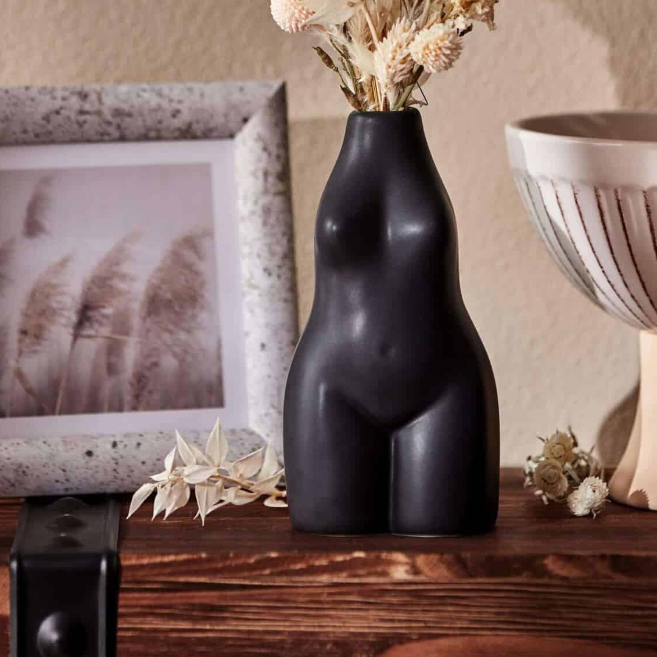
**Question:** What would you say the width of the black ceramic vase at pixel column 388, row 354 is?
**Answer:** about 3.1 inches

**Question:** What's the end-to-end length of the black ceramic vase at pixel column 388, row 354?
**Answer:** about 6.9 inches

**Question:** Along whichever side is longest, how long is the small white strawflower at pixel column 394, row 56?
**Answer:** about 1.2 inches

